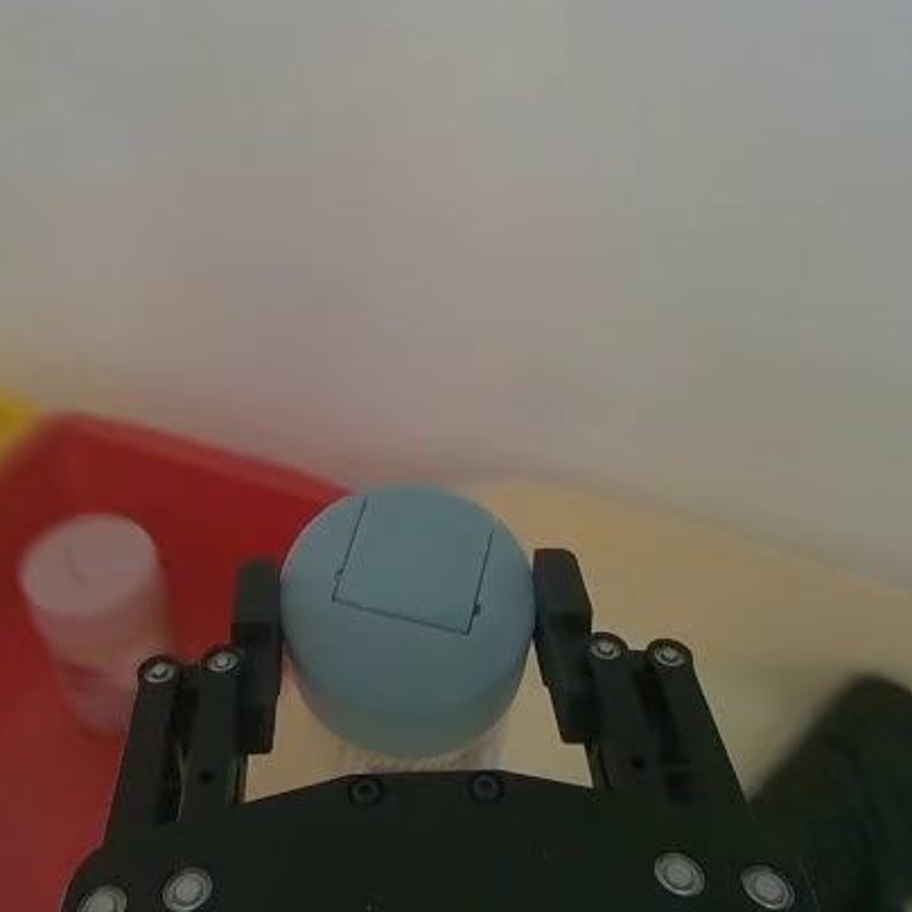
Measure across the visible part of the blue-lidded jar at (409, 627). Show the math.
True size: about 4.4 cm
Opposite edges: (285, 630), (531, 625)
Size in pixels = sqrt((531 - 285)^2 + (630 - 625)^2) = 246 px
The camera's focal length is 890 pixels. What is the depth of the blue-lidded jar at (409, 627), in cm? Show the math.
Distance = focal length * true size / size in pixels = 890 * 4.4 / 246 = 15.9 cm
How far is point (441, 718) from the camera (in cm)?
15.3
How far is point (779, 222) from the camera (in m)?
0.32
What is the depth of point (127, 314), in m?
0.52
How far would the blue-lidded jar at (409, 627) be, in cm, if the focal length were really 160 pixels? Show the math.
Distance = focal length * true size / size in pixels = 160 * 4.4 / 246 = 2.9 cm
